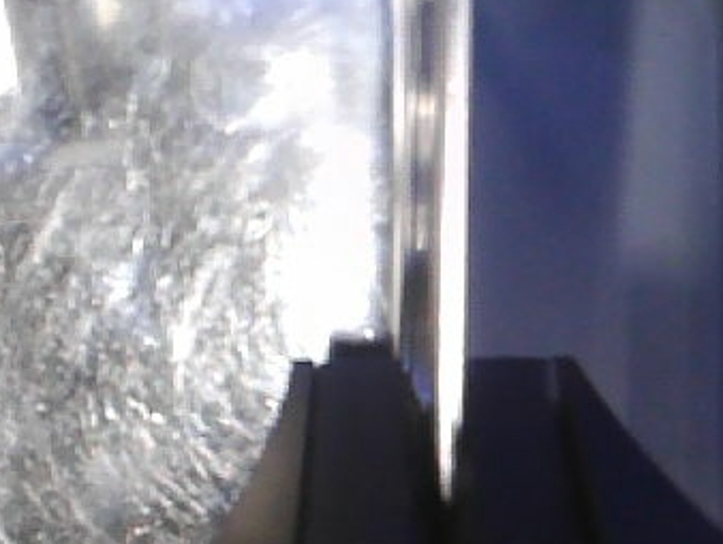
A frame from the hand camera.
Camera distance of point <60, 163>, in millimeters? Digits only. 188
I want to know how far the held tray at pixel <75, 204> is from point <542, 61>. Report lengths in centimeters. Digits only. 10.4
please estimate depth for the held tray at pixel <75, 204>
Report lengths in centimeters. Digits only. 18.6
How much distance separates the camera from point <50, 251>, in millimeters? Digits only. 185
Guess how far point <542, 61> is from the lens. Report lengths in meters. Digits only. 0.228
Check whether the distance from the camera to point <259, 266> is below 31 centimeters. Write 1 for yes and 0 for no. 1
